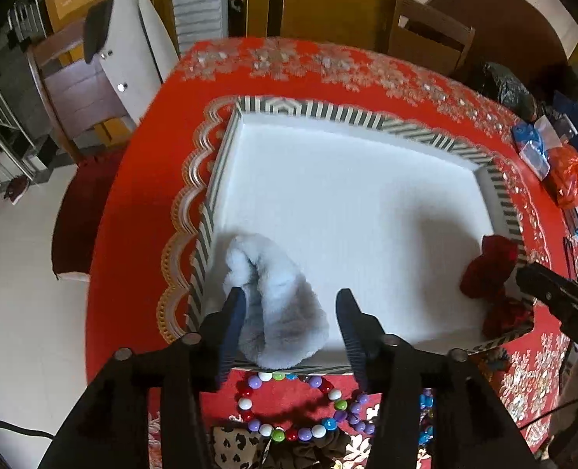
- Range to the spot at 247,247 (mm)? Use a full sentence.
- From the viewpoint of this photo, the spot at 247,247 is 135 millimeters away.
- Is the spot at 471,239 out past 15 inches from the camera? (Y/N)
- N
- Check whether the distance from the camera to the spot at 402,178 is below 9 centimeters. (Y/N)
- N
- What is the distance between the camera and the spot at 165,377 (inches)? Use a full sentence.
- Measured from the camera, the spot at 165,377 is 2.2 inches away.
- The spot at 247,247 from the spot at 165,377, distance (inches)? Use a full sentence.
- The distance from the spot at 247,247 to the spot at 165,377 is 3.4 inches.
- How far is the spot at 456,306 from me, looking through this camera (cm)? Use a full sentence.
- The spot at 456,306 appears at a camera distance of 17.7 centimeters.
